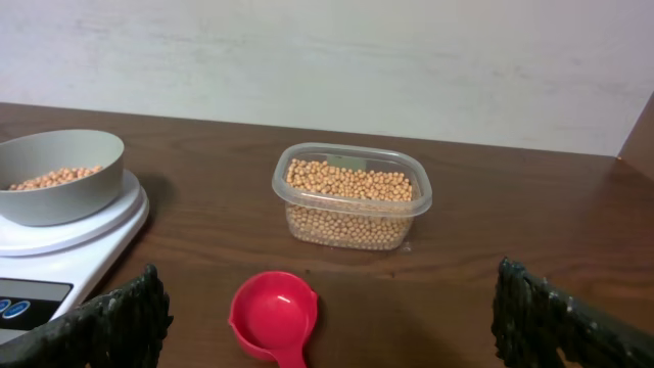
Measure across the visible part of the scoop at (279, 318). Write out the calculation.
Real size ≈ 6.3 cm
Opposite edges: (231, 308), (313, 326)
Apparent size = √((313 - 231)² + (326 - 308)²) = 84 px
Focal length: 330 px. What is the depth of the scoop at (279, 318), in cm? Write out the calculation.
Distance = focal length × real size / apparent size = 330 × 6.3 / 84 = 24.8 cm
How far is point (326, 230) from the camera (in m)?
0.33
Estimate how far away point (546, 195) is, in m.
0.48
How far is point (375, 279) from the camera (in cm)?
31.8
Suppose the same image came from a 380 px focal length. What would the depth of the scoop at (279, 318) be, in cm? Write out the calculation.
Distance = focal length × real size / apparent size = 380 × 6.3 / 84 = 28.5 cm
